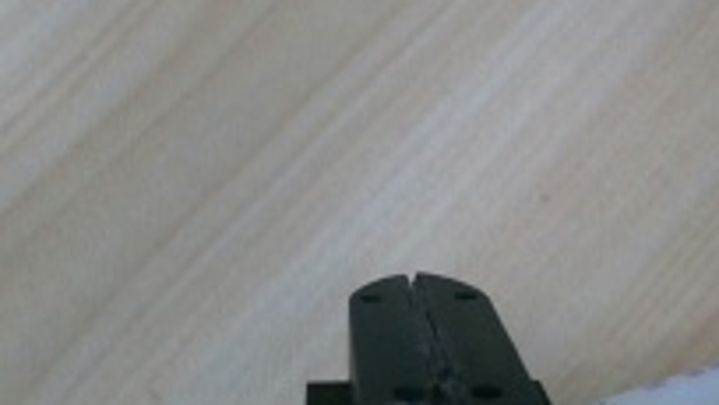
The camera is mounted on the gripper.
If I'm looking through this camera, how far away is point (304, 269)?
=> From where the picture was taken, point (304, 269) is about 13.5 centimetres away.
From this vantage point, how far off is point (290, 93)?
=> Point (290, 93) sits 15.0 centimetres from the camera.
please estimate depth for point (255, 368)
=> The camera's distance to point (255, 368) comes out to 12.8 centimetres.
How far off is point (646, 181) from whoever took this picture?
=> Point (646, 181) appears at a camera distance of 13.6 centimetres.
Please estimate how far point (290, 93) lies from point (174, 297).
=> The vector from point (290, 93) to point (174, 297) has a length of 4.5 centimetres.
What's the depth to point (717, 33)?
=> The distance between the lens and point (717, 33) is 14.7 centimetres.
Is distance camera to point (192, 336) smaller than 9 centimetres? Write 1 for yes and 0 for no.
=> 0
